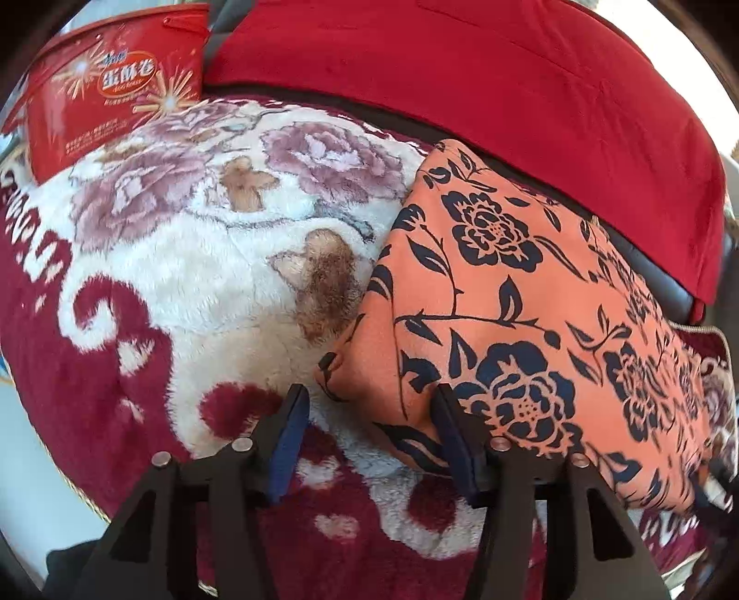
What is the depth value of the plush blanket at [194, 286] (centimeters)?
12.4
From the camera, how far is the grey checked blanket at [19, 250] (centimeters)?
no grey checked blanket visible
